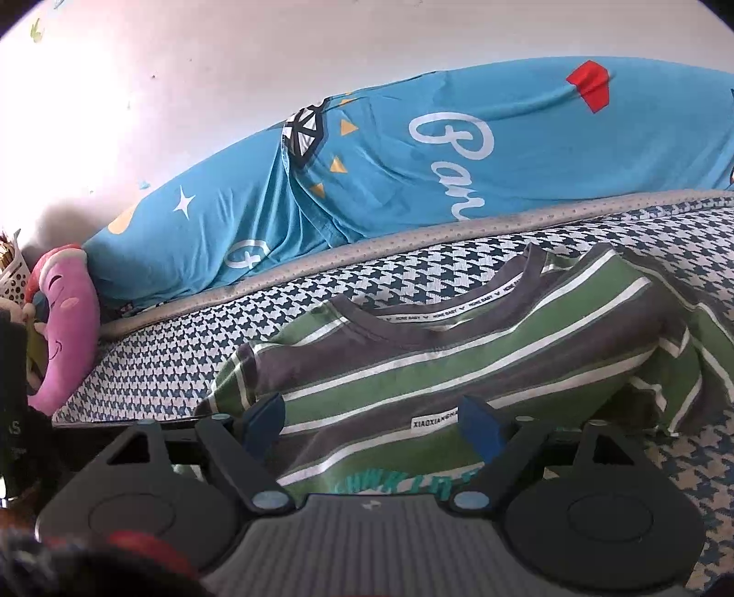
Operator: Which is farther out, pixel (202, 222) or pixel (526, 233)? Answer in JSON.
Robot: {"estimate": "pixel (202, 222)"}
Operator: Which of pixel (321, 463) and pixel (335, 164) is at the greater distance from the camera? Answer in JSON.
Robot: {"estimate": "pixel (335, 164)"}
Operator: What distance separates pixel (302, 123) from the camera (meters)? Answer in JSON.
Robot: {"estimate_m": 0.341}
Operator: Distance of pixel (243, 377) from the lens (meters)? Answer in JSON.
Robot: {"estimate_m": 0.283}
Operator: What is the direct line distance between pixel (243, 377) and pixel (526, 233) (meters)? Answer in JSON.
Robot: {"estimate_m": 0.304}
